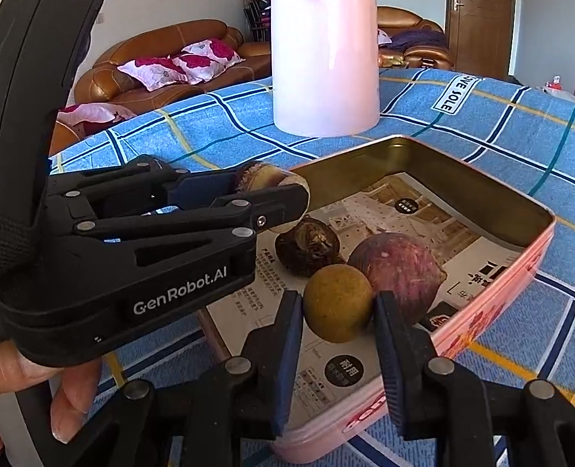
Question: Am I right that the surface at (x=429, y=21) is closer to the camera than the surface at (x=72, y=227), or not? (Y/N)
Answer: N

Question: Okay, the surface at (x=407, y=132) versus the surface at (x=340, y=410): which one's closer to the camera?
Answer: the surface at (x=340, y=410)

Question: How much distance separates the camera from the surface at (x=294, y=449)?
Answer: 104 millimeters

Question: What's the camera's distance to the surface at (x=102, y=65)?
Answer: 2033 millimeters

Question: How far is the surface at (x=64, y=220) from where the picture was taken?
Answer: 100 millimeters

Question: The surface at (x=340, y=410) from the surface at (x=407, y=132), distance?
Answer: 344 millimeters

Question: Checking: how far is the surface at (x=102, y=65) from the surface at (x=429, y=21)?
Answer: 3298 millimeters

